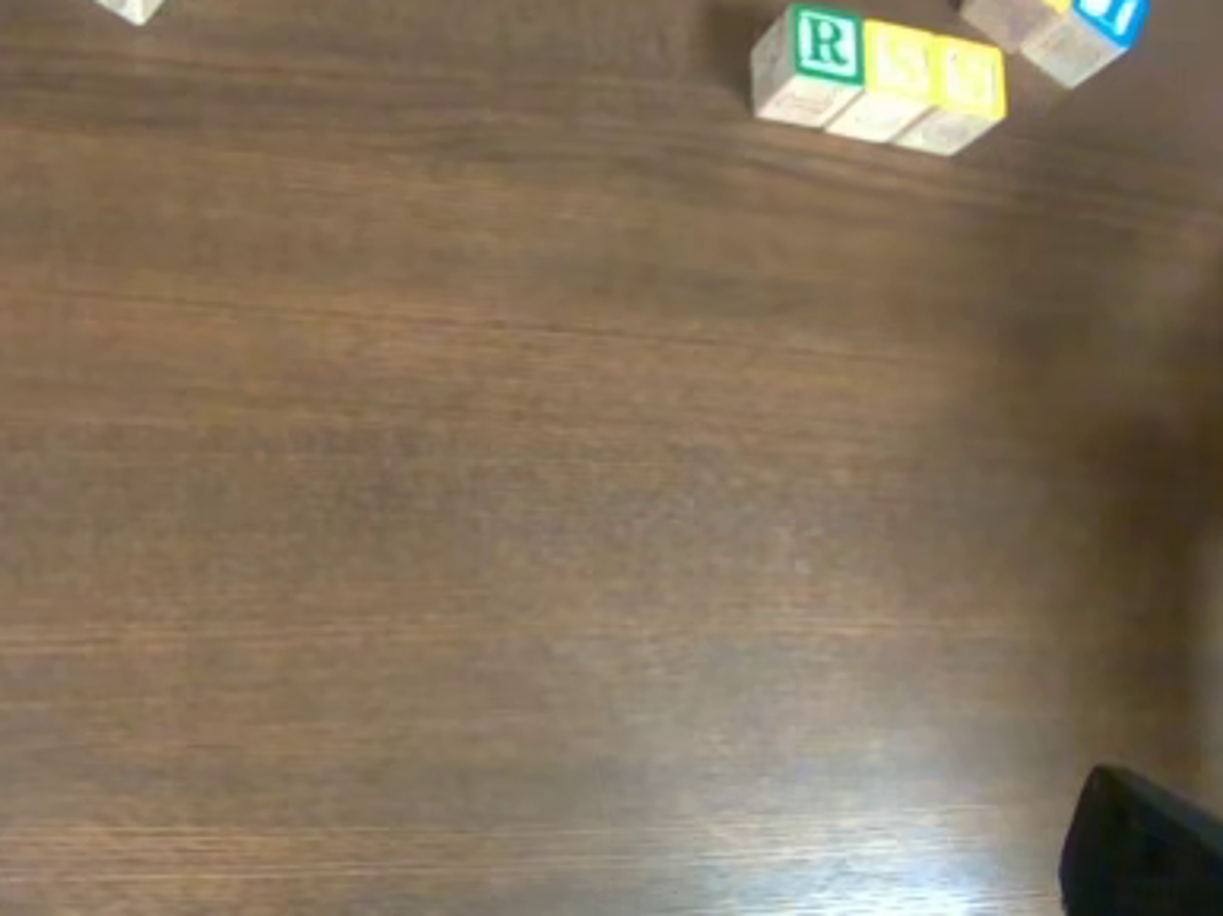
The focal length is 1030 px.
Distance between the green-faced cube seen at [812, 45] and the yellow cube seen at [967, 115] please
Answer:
2.8 inches
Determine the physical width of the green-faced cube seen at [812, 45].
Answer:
1.6 inches
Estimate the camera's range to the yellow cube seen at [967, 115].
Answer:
15.5 inches
